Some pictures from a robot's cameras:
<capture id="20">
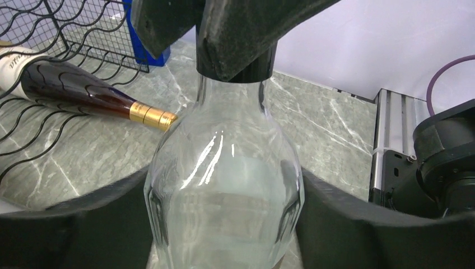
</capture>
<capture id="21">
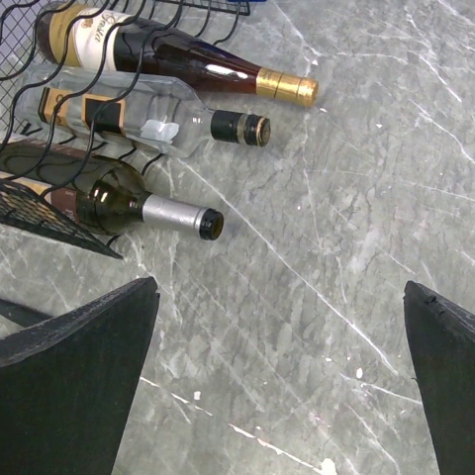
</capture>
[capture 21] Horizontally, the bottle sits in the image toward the left.
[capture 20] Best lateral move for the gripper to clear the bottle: right.
